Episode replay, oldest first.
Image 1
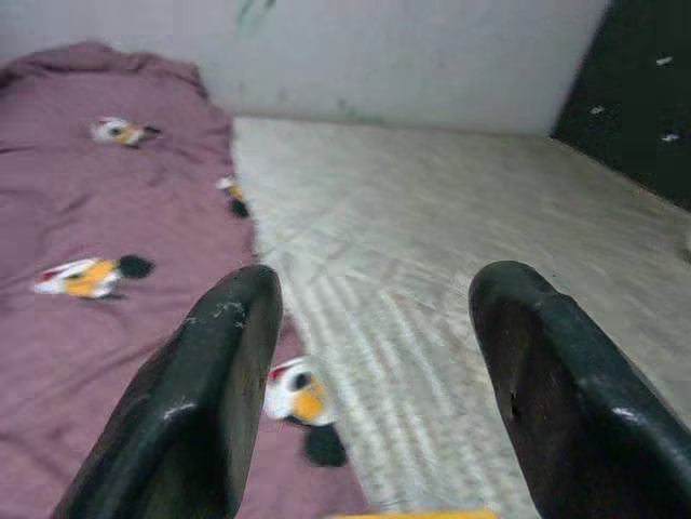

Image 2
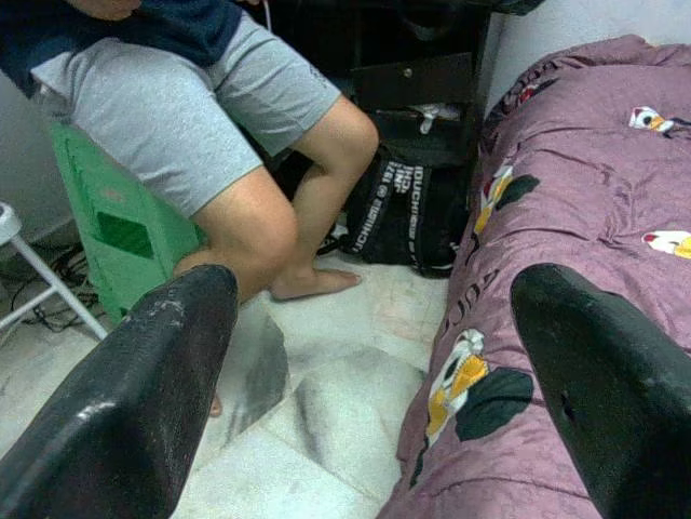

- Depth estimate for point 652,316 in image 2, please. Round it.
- Roughly 0.54 metres
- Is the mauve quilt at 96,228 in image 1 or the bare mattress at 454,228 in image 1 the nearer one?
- The mauve quilt
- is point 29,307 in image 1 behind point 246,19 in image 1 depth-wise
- Nope
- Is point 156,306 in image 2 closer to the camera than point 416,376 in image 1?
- Yep
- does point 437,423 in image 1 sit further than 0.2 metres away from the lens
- Yep
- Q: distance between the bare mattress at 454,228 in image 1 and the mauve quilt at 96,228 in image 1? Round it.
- Roughly 0.66 metres
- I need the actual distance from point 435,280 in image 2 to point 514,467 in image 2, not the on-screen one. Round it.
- Roughly 0.82 metres
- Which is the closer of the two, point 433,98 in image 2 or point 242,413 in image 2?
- Point 242,413 in image 2
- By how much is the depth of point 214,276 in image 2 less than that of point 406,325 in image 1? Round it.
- 0.55 metres
